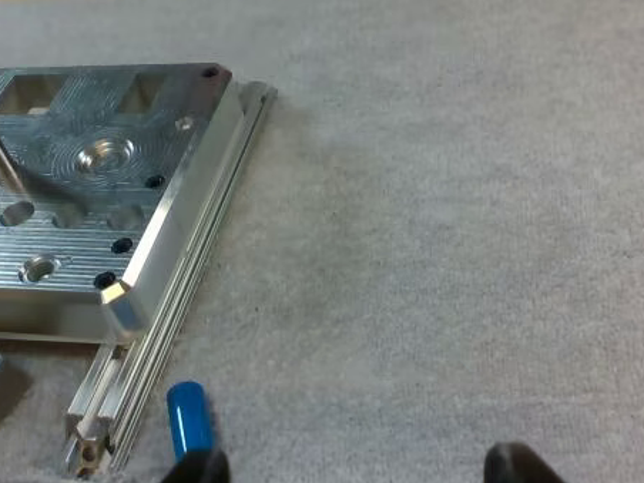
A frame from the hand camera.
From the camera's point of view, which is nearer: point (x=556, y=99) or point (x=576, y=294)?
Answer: point (x=576, y=294)
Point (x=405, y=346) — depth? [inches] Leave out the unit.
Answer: 16.3
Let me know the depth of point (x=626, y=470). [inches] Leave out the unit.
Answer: 13.7
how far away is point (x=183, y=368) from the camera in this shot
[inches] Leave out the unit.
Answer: 16.9
